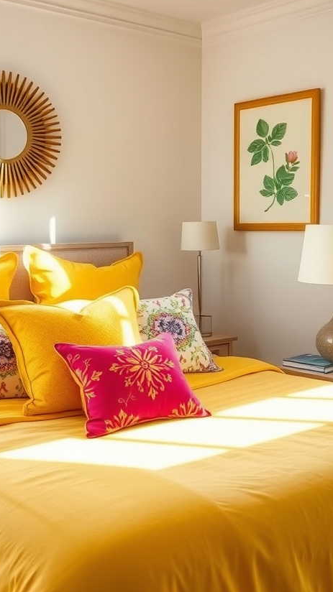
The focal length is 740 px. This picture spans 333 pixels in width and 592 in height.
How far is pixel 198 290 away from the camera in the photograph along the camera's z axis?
4541 millimetres

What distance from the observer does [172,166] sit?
4.45 m

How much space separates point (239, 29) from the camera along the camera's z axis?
4.26 meters

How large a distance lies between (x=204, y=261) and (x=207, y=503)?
292 centimetres

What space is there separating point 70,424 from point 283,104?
7.59ft

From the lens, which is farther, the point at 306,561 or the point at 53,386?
the point at 53,386

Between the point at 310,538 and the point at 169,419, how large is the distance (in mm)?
825

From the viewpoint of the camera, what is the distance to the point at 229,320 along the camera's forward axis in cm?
455

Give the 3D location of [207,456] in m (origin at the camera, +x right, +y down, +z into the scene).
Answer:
(0.12, 0.48, 2.18)

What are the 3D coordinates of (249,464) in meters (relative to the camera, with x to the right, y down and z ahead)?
(0.24, 0.48, 2.11)

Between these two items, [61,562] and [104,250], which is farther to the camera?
[104,250]

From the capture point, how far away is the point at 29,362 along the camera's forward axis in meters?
2.73

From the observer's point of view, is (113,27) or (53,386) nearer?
(53,386)

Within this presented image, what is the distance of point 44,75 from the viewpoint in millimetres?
3833

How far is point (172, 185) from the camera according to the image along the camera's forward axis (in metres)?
4.47

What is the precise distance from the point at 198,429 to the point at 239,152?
2.29 metres

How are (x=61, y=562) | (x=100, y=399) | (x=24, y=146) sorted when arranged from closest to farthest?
1. (x=61, y=562)
2. (x=100, y=399)
3. (x=24, y=146)

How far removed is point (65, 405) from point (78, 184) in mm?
1677

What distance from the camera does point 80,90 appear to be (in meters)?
3.99

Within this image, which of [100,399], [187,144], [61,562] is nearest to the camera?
[61,562]

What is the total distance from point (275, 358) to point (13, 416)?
204 centimetres

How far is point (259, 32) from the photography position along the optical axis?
4.17 m

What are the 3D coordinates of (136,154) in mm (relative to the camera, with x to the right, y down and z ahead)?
(-175, -818, 4273)
